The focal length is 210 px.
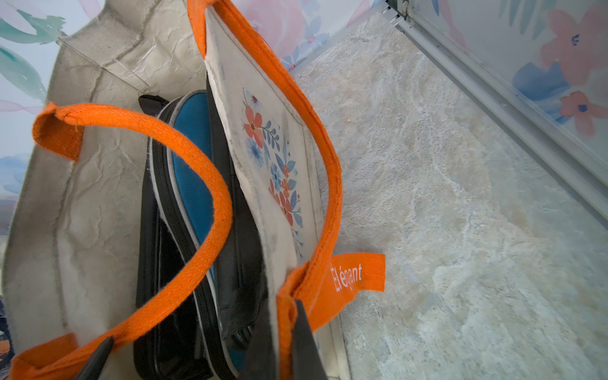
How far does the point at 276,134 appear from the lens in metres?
0.166

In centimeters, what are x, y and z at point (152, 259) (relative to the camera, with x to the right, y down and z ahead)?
(-12.3, 5.7, 18.9)

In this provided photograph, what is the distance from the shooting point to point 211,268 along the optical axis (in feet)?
0.491

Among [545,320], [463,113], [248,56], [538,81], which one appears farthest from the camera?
[463,113]

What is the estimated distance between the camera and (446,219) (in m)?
0.253

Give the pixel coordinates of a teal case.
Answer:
[192,191]

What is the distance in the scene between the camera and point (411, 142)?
299 mm

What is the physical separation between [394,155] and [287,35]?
0.254 metres

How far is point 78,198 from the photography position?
0.588ft

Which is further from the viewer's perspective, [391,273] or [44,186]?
[391,273]

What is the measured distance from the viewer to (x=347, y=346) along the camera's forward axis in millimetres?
259

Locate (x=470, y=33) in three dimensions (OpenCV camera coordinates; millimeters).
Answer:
(239, -194, 284)

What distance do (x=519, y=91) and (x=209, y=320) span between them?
0.405 m

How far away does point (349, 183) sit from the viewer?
1.047 ft

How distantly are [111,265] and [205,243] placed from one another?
11.8 cm

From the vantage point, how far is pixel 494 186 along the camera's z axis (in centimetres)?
24.5

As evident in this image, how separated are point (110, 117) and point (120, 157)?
0.076 meters

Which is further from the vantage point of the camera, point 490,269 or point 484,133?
point 484,133
